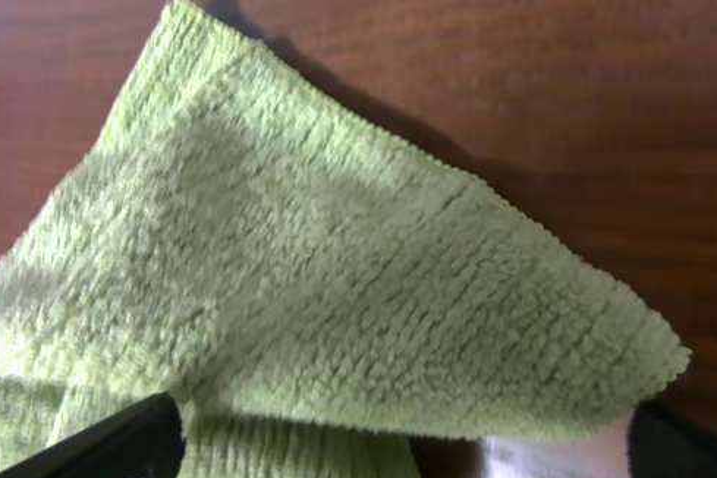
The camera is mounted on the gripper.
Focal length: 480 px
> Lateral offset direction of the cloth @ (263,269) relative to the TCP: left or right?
With respect to the fingers, the cloth @ (263,269) is located on the left.
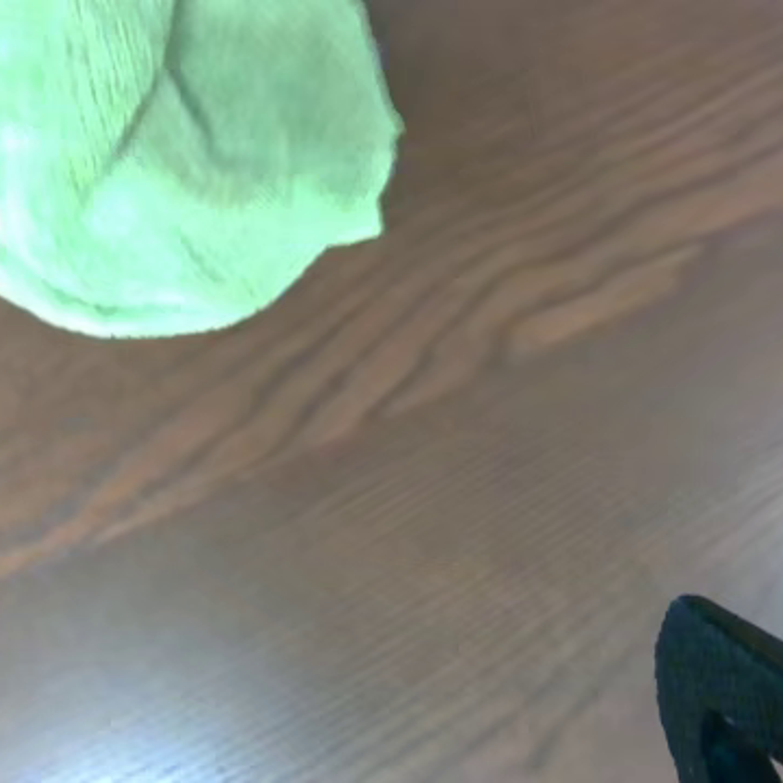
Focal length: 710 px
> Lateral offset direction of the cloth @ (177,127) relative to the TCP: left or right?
With respect to the fingers, the cloth @ (177,127) is located on the left.
